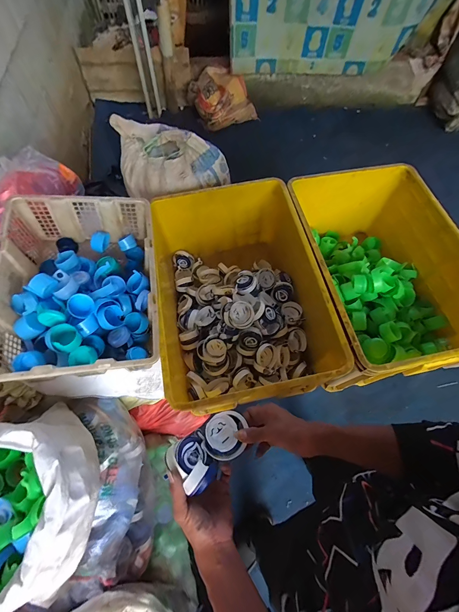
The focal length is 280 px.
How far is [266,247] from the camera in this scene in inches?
43.23

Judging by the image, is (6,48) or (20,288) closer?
(20,288)

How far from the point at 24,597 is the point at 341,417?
124.6 centimetres

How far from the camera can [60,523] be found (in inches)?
19.53

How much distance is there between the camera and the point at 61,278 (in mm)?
710

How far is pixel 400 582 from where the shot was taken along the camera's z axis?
257mm

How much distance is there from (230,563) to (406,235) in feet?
3.398

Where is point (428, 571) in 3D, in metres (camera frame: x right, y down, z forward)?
(0.171, 0.228, 0.237)

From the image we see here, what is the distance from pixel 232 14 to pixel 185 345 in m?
2.558

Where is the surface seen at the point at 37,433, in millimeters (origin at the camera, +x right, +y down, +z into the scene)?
(-381, 253, 546)

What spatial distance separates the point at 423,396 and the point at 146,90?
2.893 m

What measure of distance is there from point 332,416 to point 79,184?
1.491 meters

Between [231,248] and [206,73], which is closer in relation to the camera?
[231,248]

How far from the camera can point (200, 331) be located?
32.66 inches

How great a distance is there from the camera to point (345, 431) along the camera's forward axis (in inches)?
16.20

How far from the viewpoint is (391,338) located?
78.4 cm

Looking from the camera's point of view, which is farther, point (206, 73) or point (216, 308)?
point (206, 73)

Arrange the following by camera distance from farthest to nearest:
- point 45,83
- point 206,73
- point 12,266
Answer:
point 206,73 → point 45,83 → point 12,266

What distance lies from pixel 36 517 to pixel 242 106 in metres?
2.904

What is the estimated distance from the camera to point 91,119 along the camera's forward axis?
229.1 centimetres

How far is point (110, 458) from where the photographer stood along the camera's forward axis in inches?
29.80

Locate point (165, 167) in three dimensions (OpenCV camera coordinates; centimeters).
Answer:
(-20.7, -44.4, 88.5)

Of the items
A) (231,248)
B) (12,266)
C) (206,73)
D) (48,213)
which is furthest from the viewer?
(206,73)
